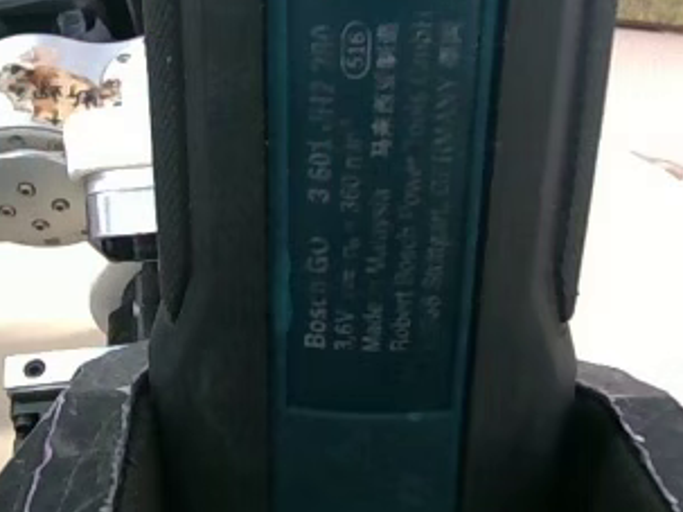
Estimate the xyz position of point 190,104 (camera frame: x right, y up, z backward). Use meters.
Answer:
(-0.010, 0.011, -0.062)

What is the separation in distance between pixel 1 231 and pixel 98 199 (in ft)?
0.333

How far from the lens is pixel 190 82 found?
62mm

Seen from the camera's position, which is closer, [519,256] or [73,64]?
[519,256]

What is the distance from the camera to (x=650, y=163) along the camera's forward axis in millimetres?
474

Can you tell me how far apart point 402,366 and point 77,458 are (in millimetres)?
25

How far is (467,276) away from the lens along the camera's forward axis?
0.064m

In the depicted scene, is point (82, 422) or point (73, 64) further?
point (73, 64)

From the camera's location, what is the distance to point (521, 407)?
0.229ft

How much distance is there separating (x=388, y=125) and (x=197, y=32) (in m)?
0.015

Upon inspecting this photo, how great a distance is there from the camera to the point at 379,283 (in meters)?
0.063

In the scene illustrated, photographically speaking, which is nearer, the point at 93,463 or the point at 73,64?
the point at 93,463

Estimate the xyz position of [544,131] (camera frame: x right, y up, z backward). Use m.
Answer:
(0.014, 0.009, -0.063)

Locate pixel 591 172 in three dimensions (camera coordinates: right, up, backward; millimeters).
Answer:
(19, 6, -68)

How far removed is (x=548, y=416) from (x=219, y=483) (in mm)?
27

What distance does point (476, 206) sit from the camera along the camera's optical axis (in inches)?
2.46

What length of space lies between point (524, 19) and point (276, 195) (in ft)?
0.067

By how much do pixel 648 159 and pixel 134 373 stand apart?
17.51 inches

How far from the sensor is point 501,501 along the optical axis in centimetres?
7.2

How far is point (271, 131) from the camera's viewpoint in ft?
0.199

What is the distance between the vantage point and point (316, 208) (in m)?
0.062
